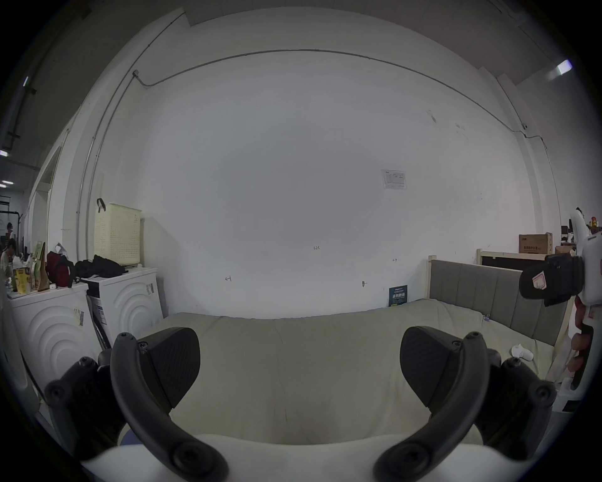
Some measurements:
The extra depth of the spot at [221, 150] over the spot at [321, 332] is thirty centimetres.
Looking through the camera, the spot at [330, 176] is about one hundred twenty-two centimetres away.
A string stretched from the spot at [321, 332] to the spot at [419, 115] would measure two hundred twelve centimetres.
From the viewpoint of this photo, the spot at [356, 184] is one hundred twenty-three centimetres away.
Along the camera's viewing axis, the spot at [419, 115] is one hundred twenty-four centimetres out.
